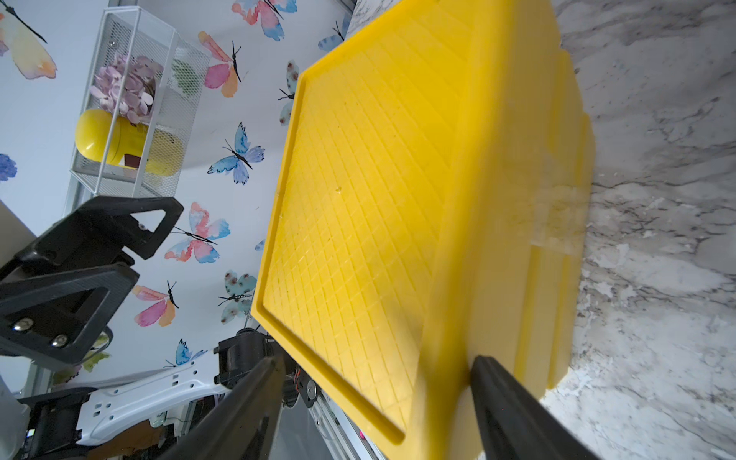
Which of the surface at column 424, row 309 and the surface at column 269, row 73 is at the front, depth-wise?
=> The surface at column 424, row 309 is in front.
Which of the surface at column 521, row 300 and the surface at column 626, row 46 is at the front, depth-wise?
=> The surface at column 521, row 300 is in front.
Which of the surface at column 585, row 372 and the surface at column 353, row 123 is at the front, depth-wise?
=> The surface at column 353, row 123 is in front.
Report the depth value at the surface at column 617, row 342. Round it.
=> It's 22 cm away.
